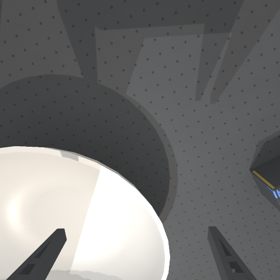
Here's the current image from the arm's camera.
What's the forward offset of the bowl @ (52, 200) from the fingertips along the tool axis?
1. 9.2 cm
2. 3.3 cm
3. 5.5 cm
3.

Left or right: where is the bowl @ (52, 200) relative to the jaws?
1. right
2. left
2.

